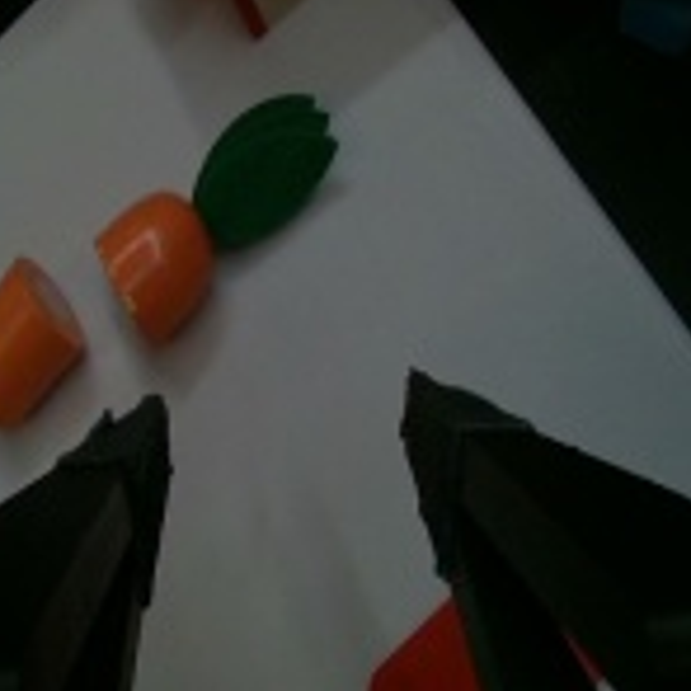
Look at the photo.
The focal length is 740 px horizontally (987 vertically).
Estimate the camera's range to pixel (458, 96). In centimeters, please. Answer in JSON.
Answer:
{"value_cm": 26.4}
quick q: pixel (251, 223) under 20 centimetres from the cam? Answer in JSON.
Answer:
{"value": false}
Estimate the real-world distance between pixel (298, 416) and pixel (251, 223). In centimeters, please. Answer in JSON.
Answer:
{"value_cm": 5.4}
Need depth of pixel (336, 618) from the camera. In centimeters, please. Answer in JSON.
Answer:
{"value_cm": 23.4}
